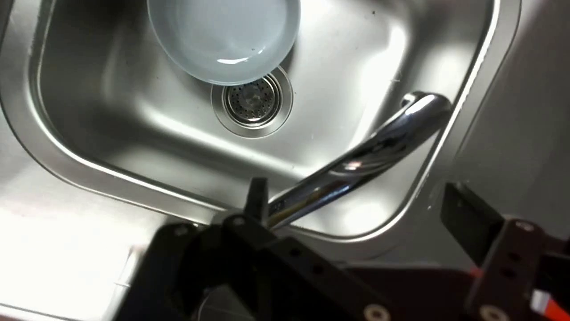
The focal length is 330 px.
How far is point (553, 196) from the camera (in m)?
0.56
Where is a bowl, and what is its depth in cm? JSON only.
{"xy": [226, 38], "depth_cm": 45.4}
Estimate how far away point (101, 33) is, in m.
0.39
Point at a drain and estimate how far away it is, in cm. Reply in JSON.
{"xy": [252, 105], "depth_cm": 48.6}
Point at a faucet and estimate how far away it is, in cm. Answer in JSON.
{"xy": [327, 188], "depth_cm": 18.5}
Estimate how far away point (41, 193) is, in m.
0.47
